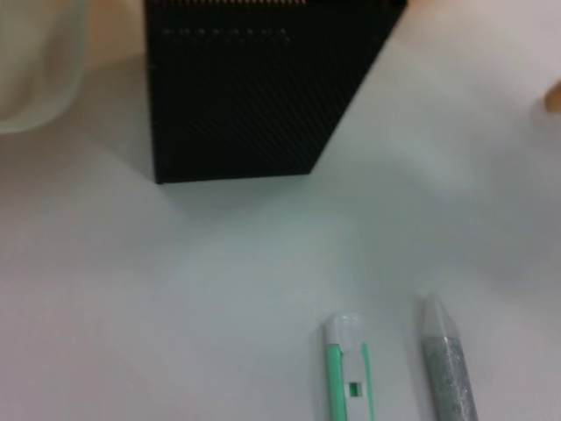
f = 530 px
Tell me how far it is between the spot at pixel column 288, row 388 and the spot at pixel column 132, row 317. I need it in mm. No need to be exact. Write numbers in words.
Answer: sixty-five millimetres
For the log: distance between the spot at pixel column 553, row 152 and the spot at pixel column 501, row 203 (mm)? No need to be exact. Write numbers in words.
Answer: forty-five millimetres
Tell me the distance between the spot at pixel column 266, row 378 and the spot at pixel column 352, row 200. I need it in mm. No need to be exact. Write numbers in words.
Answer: eighty-eight millimetres
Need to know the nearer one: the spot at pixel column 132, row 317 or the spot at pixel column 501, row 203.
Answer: the spot at pixel column 132, row 317
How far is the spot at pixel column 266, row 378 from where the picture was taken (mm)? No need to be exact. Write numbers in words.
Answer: two hundred four millimetres
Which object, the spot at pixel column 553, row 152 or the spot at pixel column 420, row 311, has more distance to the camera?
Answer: the spot at pixel column 553, row 152
